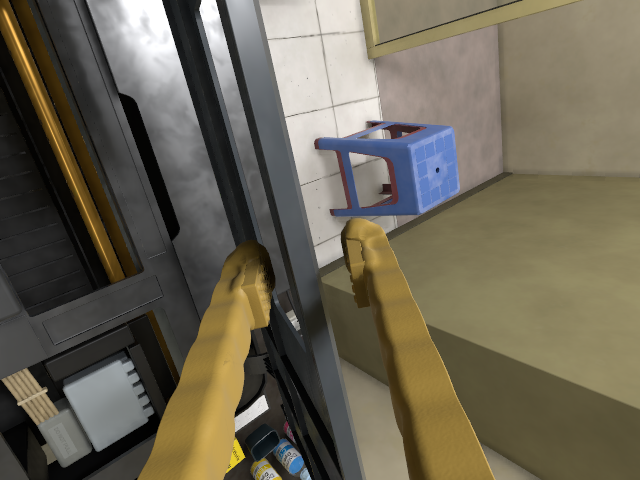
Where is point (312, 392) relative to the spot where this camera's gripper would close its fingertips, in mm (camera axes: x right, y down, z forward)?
(1, 93, 85)

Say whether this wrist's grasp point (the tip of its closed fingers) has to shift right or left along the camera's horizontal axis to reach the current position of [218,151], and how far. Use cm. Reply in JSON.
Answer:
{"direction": "left", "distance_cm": 8.1}

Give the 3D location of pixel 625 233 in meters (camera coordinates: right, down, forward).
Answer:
(1.215, -0.026, 1.556)

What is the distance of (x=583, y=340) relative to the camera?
41.64 inches

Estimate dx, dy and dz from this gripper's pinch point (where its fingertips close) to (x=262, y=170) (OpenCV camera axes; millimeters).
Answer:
(-22, -41, 13)

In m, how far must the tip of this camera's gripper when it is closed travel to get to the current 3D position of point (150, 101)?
0.34

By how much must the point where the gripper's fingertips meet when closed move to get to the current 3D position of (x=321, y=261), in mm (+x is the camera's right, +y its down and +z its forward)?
(12, 92, 1644)

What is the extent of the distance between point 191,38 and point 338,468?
27.2 centimetres

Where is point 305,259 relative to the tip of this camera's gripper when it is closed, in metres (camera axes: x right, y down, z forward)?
(0.000, -0.001, -0.029)

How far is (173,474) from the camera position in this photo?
7.1 cm

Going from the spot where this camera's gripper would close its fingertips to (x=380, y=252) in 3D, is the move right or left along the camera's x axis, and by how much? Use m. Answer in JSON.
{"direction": "right", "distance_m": 0.028}

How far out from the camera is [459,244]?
1.77 m

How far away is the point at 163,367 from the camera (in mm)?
545

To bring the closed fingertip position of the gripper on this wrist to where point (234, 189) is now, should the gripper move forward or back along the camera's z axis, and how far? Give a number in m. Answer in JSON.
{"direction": "forward", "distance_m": 0.105}

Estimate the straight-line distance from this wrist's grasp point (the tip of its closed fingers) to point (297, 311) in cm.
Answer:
5.4

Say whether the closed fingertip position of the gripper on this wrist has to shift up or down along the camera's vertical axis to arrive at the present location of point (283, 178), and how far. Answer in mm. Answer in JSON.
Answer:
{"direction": "up", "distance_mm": 29}

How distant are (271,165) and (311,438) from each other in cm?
30.3

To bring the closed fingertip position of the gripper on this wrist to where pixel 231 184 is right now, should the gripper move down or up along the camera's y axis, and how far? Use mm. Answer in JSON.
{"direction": "up", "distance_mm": 47}

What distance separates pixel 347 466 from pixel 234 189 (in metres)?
0.19

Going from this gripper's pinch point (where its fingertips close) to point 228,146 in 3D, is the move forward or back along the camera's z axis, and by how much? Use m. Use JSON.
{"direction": "forward", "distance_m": 0.095}
